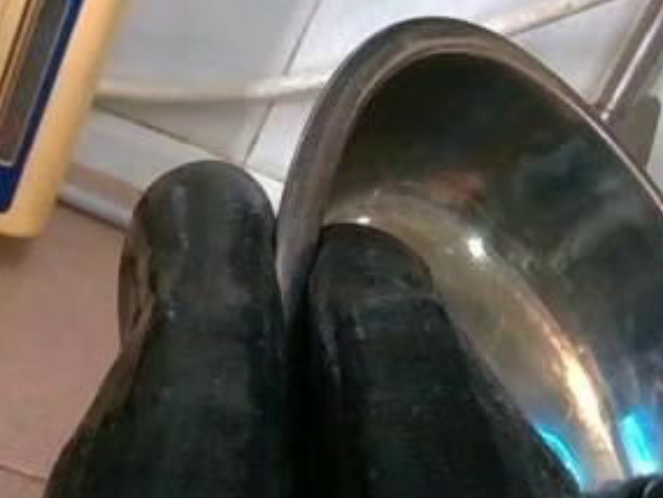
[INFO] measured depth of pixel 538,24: 49 cm
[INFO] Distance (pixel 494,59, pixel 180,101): 34 cm
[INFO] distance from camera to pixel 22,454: 28 cm
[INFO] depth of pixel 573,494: 7 cm
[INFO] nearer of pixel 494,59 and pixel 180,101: Pixel 494,59
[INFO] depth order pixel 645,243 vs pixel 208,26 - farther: Pixel 208,26
